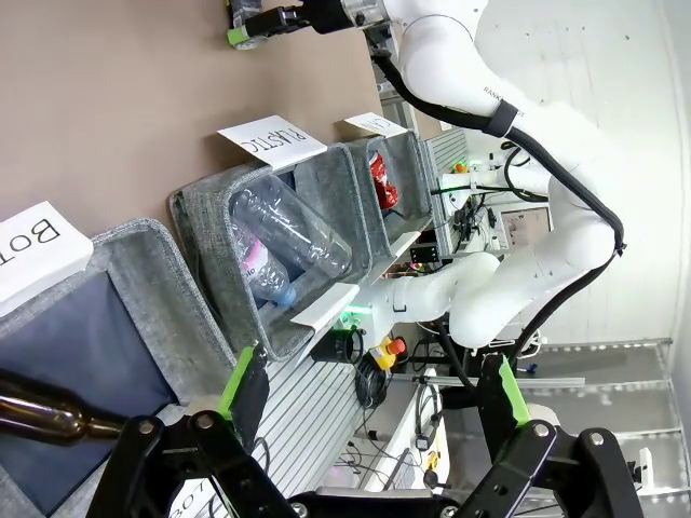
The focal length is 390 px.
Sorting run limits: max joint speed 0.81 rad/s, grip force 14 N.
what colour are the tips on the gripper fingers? bright green
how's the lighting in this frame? It's bright overall, with the white wall at the back looking washed out.
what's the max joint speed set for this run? The max joint speed is 0.81 rad/s.
Could you estimate how far the spot at pixel column 151, row 271 is from the camera, in centimeters? Leave out the unit. 35.7
The spot at pixel column 151, row 271 from point column 497, row 18, distance, in centimeters? Leave out the unit. 323.9
Estimate how far from the lens point column 268, row 351 is. (Unit: centimeters) Leave out the unit. 43.6
At what distance from the camera does point column 428, row 413 appear, in centimeters? Leave out the unit. 125.8
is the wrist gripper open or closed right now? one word Open
